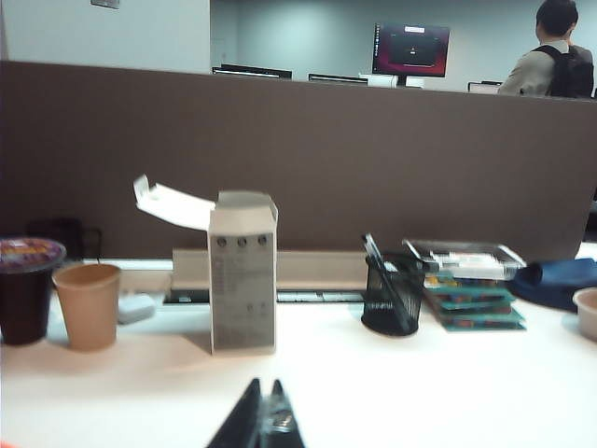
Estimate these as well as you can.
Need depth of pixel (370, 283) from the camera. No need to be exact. 0.61m.
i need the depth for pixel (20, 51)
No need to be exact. 0.90m.
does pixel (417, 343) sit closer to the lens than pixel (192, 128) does Yep.
